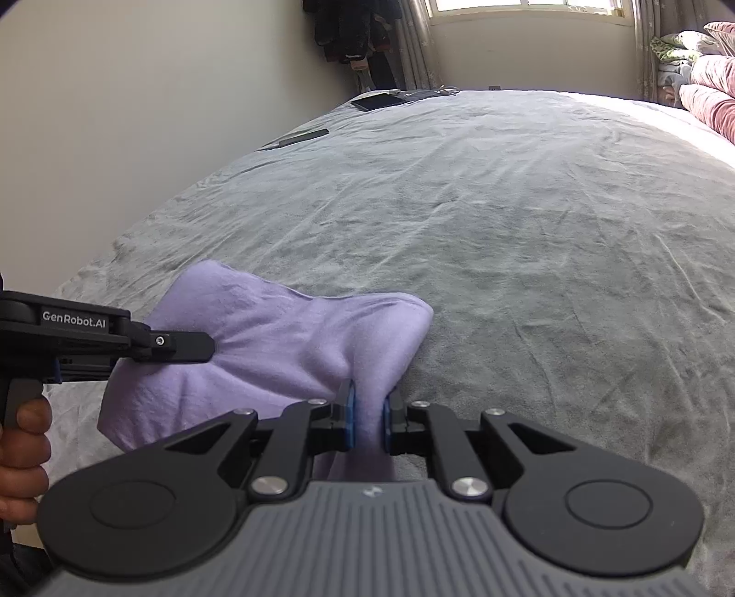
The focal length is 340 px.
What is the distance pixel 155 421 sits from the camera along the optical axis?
0.517 ft

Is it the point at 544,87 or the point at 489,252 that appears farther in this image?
the point at 544,87

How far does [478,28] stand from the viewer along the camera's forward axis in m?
1.672

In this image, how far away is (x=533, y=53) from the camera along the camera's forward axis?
5.302 ft

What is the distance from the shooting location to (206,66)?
4.188 ft

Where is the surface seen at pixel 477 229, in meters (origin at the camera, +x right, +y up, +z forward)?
(0.110, 0.077, 0.332)

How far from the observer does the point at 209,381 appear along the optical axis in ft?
0.549

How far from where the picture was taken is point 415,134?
2.314ft

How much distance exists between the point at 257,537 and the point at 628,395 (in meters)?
0.212

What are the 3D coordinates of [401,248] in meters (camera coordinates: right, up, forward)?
(0.030, 0.056, 0.332)

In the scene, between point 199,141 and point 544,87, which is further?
point 544,87

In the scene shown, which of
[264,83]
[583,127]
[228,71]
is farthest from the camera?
[264,83]

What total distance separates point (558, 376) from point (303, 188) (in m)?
0.503

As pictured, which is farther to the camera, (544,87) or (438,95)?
(544,87)

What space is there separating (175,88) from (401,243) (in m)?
1.603

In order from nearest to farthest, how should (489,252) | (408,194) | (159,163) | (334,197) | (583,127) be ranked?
(489,252), (408,194), (334,197), (583,127), (159,163)

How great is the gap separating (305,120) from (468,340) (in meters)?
2.169

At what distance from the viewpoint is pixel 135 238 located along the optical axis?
2.046ft

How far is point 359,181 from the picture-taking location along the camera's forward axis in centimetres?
52.0

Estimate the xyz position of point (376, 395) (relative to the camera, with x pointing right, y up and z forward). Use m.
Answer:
(0.003, -0.036, 0.132)

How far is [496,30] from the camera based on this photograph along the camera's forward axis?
1.628 metres

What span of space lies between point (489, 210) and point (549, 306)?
16.4 cm

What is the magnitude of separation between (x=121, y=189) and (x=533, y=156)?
1510 millimetres
